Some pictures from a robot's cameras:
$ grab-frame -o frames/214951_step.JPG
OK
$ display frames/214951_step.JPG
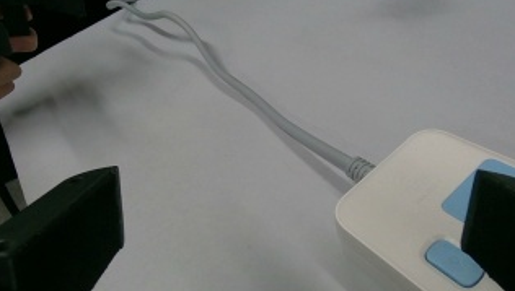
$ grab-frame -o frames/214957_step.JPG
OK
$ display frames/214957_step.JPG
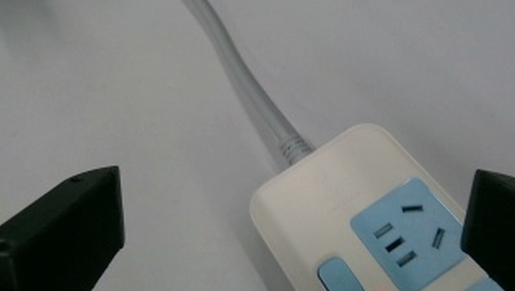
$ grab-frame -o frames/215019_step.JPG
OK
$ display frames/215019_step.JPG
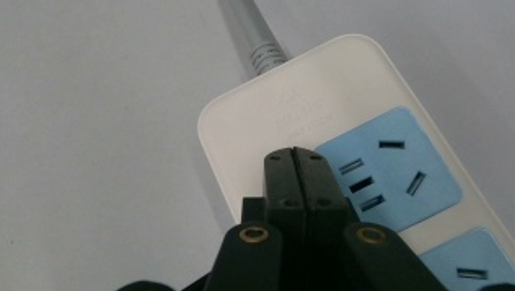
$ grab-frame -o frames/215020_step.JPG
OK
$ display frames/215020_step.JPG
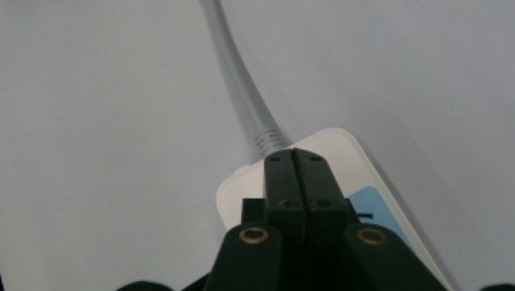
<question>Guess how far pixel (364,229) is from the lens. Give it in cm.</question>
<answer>7.2 cm</answer>
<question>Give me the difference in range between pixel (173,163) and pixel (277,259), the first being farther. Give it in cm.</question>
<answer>13.7 cm</answer>
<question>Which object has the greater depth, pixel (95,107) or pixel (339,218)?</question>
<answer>pixel (95,107)</answer>
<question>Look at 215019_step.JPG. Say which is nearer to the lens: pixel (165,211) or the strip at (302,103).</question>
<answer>the strip at (302,103)</answer>
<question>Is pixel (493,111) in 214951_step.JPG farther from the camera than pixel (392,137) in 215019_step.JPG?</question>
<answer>yes</answer>
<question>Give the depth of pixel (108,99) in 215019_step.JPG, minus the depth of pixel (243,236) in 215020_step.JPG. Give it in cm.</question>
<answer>9.7 cm</answer>
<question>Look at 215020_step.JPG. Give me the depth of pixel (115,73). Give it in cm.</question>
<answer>22.7 cm</answer>
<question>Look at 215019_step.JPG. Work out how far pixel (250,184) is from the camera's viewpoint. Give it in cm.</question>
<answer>11.4 cm</answer>
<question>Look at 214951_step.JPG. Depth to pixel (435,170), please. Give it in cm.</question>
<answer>15.2 cm</answer>
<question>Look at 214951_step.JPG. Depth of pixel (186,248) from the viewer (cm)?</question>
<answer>20.0 cm</answer>
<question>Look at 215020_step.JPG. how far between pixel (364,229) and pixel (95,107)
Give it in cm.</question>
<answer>19.8 cm</answer>
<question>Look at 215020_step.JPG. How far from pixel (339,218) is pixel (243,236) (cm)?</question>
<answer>2.1 cm</answer>
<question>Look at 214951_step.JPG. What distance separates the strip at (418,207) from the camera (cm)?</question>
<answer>14.2 cm</answer>
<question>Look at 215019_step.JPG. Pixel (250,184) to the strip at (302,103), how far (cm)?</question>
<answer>3.2 cm</answer>
